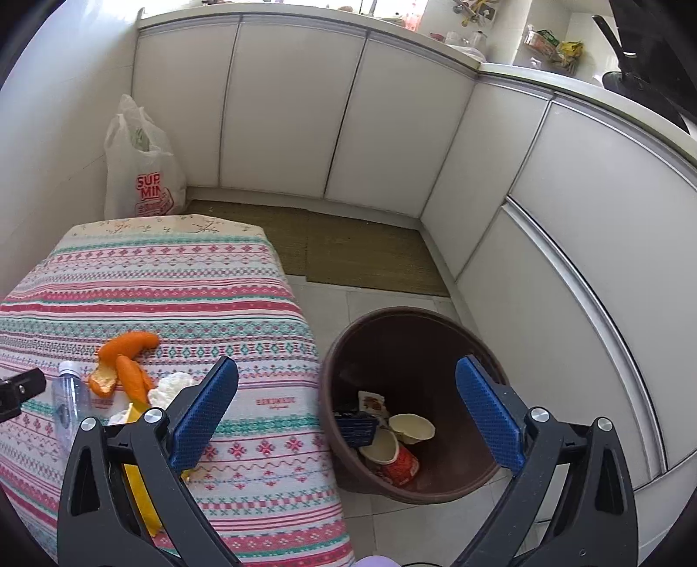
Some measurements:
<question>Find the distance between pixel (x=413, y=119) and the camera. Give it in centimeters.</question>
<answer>79.0 cm</answer>
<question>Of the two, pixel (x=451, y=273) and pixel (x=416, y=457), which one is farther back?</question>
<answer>pixel (x=451, y=273)</answer>
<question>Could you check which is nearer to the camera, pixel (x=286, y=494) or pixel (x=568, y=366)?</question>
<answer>pixel (x=286, y=494)</answer>
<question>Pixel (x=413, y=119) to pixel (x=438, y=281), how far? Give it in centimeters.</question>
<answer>59.3 cm</answer>
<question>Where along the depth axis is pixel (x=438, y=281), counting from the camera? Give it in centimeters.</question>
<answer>94.5 cm</answer>
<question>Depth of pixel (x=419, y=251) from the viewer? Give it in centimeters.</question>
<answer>105.6 cm</answer>
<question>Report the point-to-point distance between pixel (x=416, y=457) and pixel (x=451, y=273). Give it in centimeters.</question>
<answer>58.4 cm</answer>
